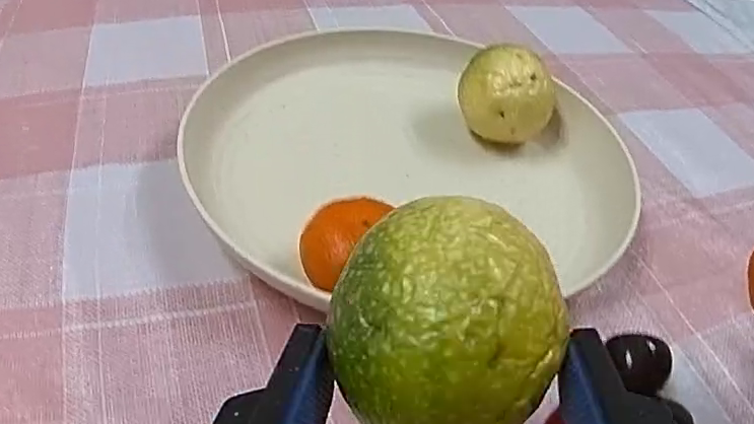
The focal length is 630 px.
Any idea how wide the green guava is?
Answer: My estimate is 1.8 inches.
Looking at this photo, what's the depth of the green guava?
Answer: Close to 3.9 inches.
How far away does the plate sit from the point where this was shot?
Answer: It's roughly 11.4 inches from the lens.
